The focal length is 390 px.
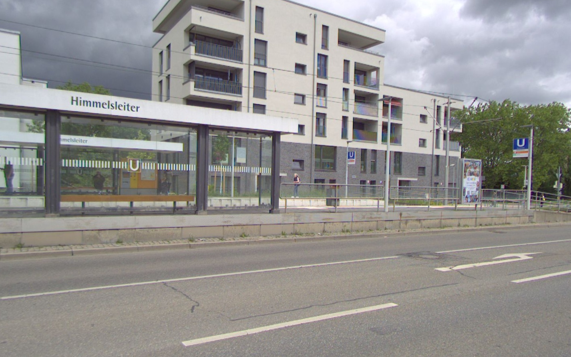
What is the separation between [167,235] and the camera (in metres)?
9.89

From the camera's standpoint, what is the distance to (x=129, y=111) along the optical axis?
9.23 metres

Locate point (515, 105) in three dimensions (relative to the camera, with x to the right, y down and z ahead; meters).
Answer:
(40.93, -12.35, 73.64)

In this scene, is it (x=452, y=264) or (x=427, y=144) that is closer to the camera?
(x=452, y=264)

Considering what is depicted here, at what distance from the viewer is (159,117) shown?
9639 mm

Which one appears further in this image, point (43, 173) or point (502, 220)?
point (502, 220)

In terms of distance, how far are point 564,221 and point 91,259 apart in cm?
2274

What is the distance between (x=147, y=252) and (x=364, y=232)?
284 inches

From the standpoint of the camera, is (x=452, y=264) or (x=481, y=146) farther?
(x=481, y=146)

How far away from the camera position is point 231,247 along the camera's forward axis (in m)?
10.0

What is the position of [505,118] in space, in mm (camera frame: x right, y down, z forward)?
(38662, -10143, 72685)

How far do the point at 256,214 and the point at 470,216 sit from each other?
10.7 metres

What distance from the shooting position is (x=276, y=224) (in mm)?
11775

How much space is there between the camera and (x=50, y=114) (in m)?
8.47

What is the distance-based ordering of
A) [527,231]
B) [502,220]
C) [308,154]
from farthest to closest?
[308,154], [502,220], [527,231]

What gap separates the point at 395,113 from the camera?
48265 millimetres

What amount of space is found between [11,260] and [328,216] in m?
8.74

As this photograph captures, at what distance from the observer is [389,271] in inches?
298

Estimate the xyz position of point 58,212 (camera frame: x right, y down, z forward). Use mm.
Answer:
(-5205, 756, 8691)

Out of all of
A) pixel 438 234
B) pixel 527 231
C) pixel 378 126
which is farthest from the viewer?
pixel 378 126

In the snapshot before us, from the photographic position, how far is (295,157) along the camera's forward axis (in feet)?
130

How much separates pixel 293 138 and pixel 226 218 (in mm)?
28877

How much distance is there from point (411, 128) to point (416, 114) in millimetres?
1928
